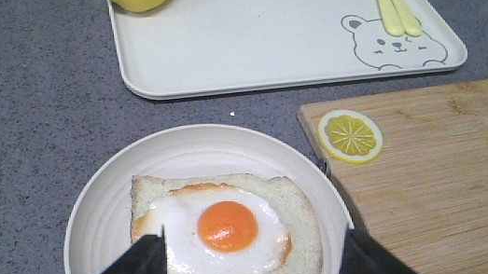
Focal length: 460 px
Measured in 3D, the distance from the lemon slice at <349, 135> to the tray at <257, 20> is nineteen centimetres.
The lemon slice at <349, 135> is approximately six centimetres in width.
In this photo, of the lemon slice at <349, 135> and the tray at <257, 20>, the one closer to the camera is the lemon slice.
